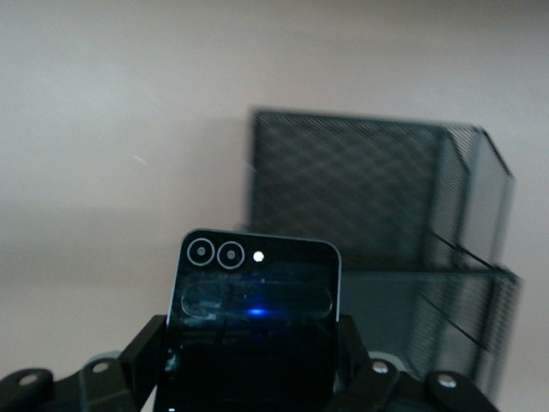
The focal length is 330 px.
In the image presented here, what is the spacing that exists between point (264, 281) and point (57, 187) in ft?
1.174

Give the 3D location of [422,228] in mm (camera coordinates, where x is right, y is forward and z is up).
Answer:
(194, 441, -29)

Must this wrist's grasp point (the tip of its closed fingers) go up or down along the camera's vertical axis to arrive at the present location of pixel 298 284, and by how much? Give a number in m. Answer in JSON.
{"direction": "up", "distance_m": 0.027}

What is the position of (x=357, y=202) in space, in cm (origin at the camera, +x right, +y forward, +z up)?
(10.3, 42.4, 0.7)

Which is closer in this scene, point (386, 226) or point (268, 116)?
point (268, 116)

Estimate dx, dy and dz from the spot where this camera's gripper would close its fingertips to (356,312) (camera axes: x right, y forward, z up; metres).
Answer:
(0.119, 0.287, -0.083)

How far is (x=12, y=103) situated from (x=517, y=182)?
631 mm

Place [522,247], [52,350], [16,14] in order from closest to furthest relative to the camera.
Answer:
[16,14], [52,350], [522,247]

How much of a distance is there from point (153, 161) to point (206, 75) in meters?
0.118

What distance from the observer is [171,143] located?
39.0 cm

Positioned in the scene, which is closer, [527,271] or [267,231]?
[267,231]

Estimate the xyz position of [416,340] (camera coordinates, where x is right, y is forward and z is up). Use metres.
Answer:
(0.196, 0.461, -0.186)

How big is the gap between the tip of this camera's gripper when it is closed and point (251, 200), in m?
0.255

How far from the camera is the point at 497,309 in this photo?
0.316 metres

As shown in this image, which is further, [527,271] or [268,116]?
[527,271]

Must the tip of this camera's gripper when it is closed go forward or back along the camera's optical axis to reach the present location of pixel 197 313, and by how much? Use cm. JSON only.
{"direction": "back", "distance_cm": 2.6}

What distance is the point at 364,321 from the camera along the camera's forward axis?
454mm

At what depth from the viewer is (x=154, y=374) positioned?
5.25 inches

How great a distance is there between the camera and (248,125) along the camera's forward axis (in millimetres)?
395

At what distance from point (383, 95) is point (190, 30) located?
0.781ft

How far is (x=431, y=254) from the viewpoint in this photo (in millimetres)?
441

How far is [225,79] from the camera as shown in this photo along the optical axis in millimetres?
383

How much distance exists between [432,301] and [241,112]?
0.341 metres

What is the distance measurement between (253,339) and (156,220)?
11.92 inches

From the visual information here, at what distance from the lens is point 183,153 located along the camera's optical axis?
0.394 m

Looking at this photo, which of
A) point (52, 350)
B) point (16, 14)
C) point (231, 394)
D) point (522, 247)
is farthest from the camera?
point (522, 247)

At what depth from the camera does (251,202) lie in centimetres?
40.9
